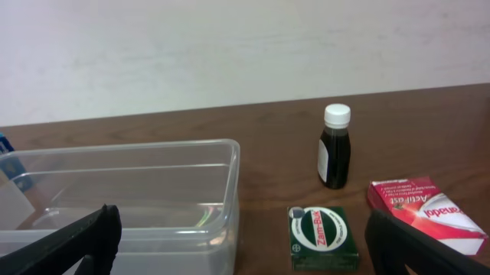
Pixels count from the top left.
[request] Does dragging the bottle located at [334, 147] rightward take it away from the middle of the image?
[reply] Yes
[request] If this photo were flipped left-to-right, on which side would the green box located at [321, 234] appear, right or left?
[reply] Left
